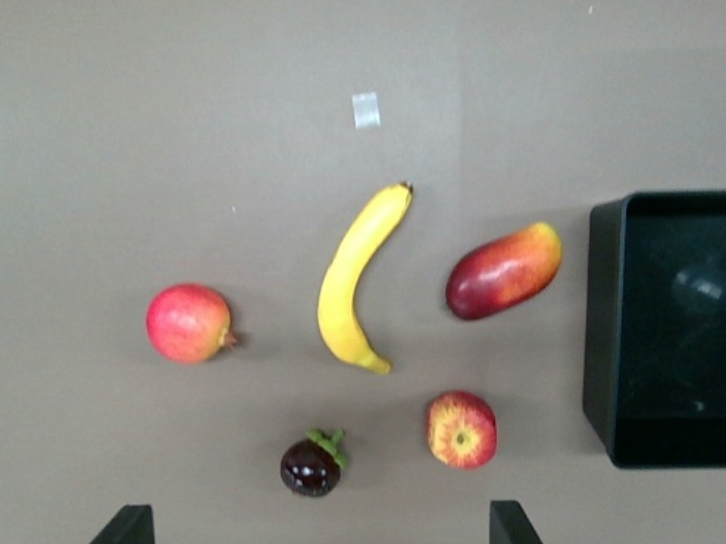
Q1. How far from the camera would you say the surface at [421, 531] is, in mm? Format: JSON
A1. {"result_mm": 607}

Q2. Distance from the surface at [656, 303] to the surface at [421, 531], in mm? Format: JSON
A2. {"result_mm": 344}

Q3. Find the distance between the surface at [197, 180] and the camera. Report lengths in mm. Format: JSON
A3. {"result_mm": 573}

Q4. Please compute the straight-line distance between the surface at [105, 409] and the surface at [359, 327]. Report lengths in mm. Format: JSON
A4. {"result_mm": 293}

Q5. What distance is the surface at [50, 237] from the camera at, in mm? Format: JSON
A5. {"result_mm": 585}

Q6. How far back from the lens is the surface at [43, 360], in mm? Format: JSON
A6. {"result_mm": 601}

